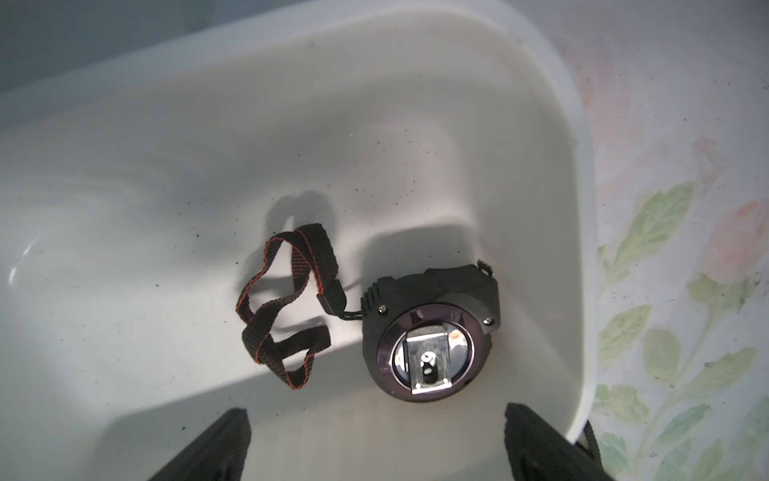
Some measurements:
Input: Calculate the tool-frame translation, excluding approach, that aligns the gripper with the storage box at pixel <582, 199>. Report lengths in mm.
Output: 59 right / 67 up
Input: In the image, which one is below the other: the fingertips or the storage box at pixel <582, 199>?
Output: the fingertips
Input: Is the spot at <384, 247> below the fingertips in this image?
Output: no
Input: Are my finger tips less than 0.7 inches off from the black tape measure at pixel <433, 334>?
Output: no
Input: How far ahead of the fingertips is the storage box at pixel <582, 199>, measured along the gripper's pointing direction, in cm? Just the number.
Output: 1.3
